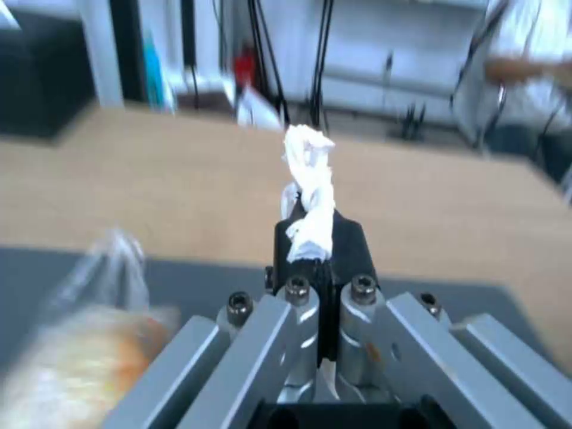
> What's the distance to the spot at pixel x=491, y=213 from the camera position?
42.9 cm
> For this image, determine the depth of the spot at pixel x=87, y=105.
43.1 cm
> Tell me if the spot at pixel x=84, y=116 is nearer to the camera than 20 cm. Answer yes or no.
no
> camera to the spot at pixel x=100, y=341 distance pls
14.8 cm
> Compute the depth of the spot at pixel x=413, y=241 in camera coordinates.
35.2 cm
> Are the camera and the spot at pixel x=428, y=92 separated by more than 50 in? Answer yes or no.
yes
